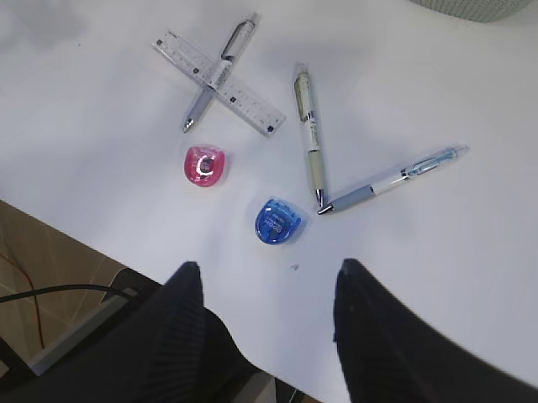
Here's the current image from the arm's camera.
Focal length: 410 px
In the camera's view, which way, right or left, should the pink sharpener near column 204, row 159 be pushed to move it toward the gripper?
right
A stop to keep the pink sharpener near column 204, row 159 from being shoved away by the gripper should go on which side of the pink sharpener near column 204, row 159, right or left, in the camera's view?
left
